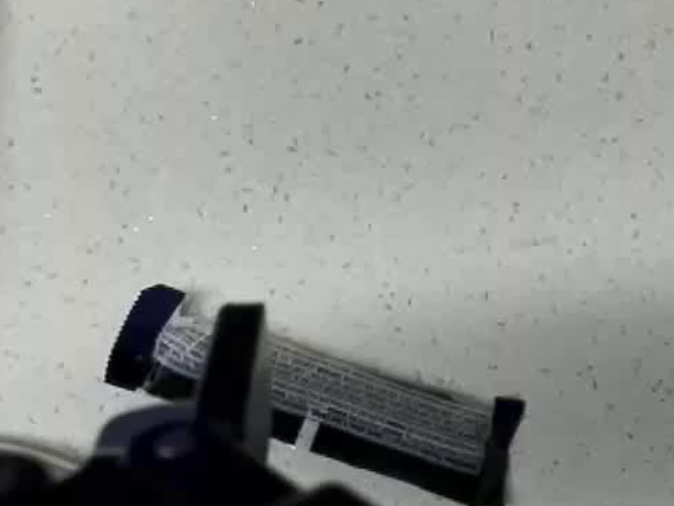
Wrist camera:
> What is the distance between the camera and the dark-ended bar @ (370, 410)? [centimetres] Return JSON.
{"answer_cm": 39.0}
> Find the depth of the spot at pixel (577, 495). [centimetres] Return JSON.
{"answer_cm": 41.5}
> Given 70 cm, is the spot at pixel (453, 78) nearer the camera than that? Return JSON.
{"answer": true}
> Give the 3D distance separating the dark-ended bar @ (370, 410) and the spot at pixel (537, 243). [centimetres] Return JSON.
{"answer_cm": 9.1}
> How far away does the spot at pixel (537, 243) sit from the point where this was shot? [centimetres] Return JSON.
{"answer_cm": 39.5}
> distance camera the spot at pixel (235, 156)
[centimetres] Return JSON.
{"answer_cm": 39.2}
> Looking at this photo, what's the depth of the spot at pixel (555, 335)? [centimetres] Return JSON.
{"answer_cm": 40.2}
